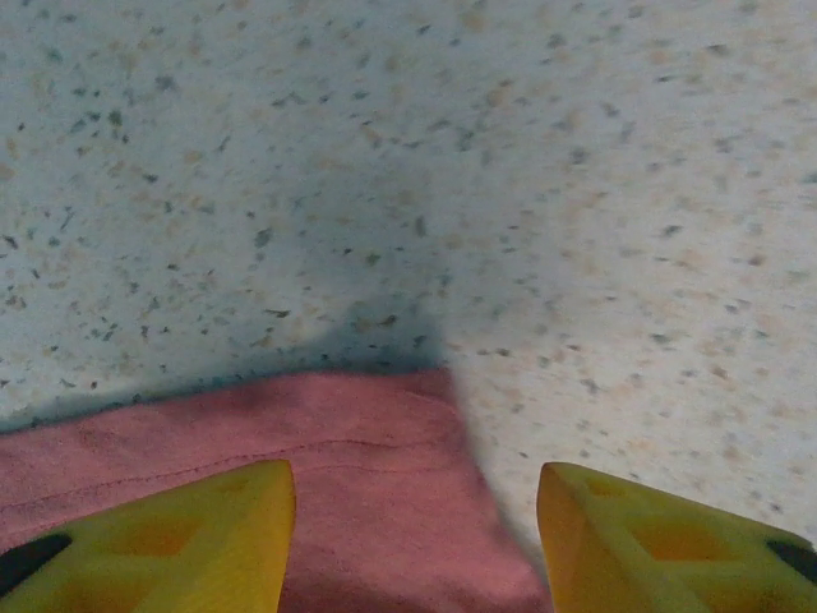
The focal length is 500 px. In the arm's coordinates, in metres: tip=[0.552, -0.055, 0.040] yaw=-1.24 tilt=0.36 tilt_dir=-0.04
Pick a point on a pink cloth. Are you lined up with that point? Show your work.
Pink cloth: at (398, 530)
Going straight down, the gripper lands at: (403, 443)
Offset right in the picture ≈ -0.002 m
Offset up in the picture ≈ -0.024 m
Picture right, in the arm's axes = (cos(yaw), sin(yaw)) = (cos(-1.24), sin(-1.24)) = (0.325, -0.946)
Picture up, in the arm's axes = (-sin(yaw), cos(yaw)) = (0.946, 0.325)
Move = offset right * picture right + offset up * picture up = -0.002 * (0.325, -0.946) + (-0.024) * (0.946, 0.325) = (-0.023, -0.006) m
New position = tip + move = (0.552, -0.055) + (-0.023, -0.006) = (0.529, -0.061) m
Distance to move = sqrt((-0.023)^2 + (-0.006)^2) = 0.024 m
Lined up (within 0.02 m)? 0.024 >= 0.02, so no
